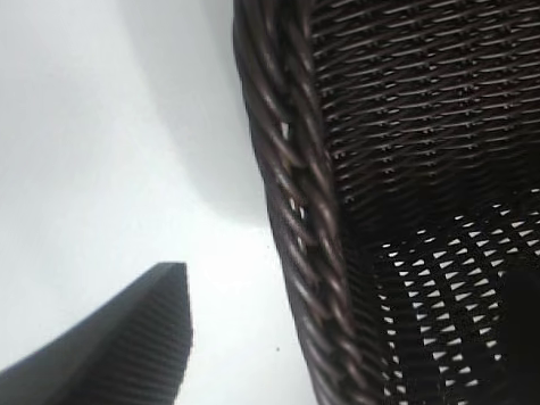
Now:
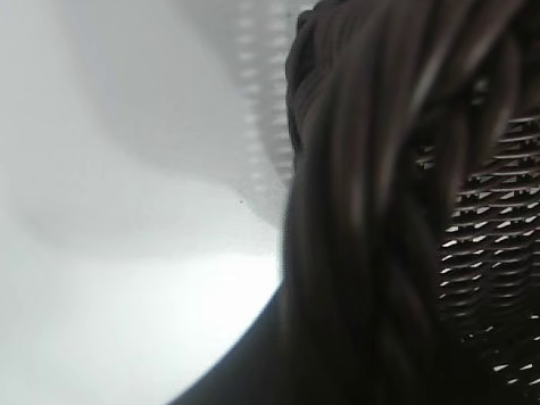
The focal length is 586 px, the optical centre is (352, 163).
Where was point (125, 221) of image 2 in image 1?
[174, 112]
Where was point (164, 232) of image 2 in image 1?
[204, 134]
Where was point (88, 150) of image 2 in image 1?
[165, 34]
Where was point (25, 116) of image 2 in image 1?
out of view
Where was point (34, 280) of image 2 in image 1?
[74, 148]
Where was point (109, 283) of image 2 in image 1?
[139, 172]
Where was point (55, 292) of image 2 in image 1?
[87, 167]
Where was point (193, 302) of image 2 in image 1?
[207, 213]
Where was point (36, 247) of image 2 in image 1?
[88, 115]
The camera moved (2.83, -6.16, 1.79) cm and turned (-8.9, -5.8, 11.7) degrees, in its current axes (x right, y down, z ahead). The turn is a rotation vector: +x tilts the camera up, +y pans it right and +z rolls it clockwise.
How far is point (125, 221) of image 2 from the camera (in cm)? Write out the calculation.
Same point in image 1: (174, 112)
Lens distortion: small
Without the rotation = (174, 112) rotated by (8.9, 5.8, -11.7) degrees = (218, 53)
Disparity in y = 53 − 221 = -168 px
Pixels from centre = 53 − 163 = -110 px
Depth = (focal length × move down − pixels from centre × move ahead) ÷ disparity = (586 × (-6.16) − (-110) × 1.79) ÷ (-168) = (-3609.76 − (-196.9)) ÷ (-168) = -3412.86 ÷ (-168) = 20.3 cm
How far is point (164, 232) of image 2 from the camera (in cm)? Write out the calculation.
Same point in image 1: (204, 134)
Lens distortion: small
Without the rotation = (204, 134) rotated by (8.9, 5.8, -11.7) degrees = (252, 68)
Disparity in y = 68 − 232 = -164 px
Pixels from centre = 68 − 163 = -95 px
Depth = (focal length × move down − pixels from centre × move ahead) ÷ disparity = (586 × (-6.16) − (-95) × 1.79) ÷ (-164) = (-3609.76 − (-170.05)) ÷ (-164) = -3439.71 ÷ (-164) = 21.0 cm
